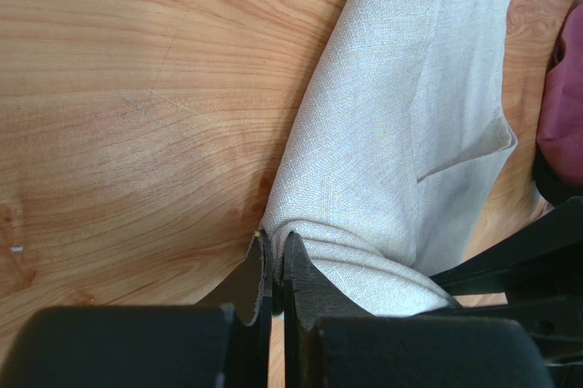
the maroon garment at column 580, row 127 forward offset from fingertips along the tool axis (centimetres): 24.4
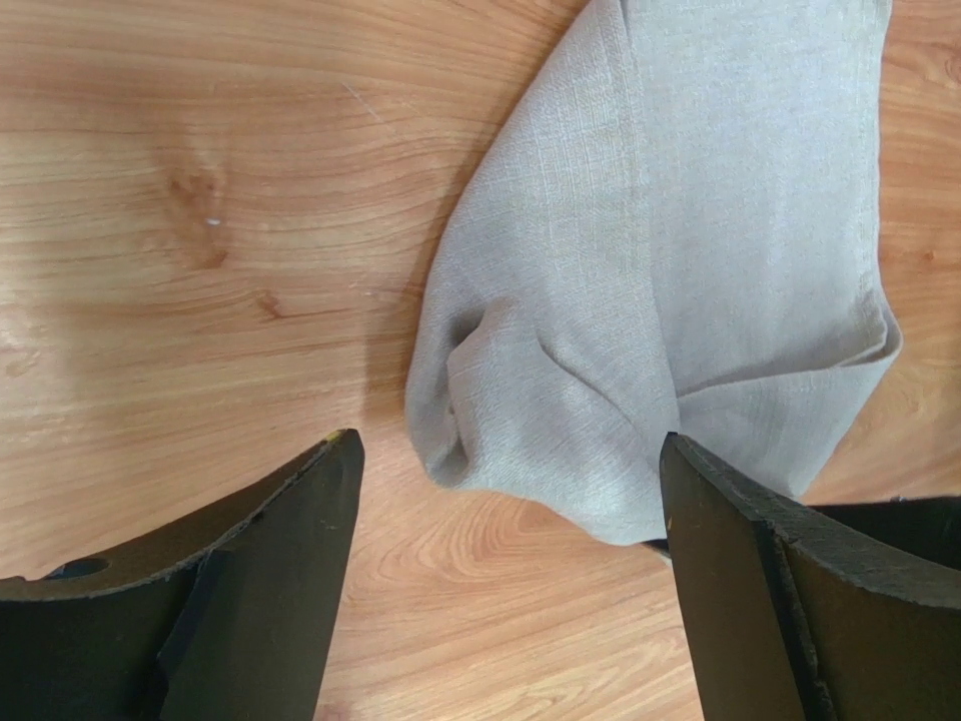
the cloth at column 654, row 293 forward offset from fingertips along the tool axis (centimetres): 9.9
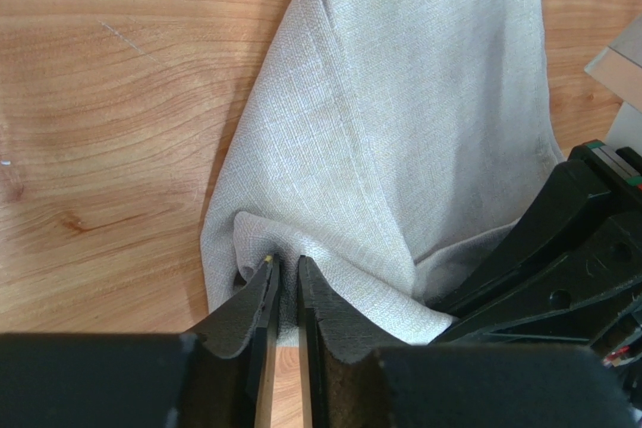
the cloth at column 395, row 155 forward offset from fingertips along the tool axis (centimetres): 6.9
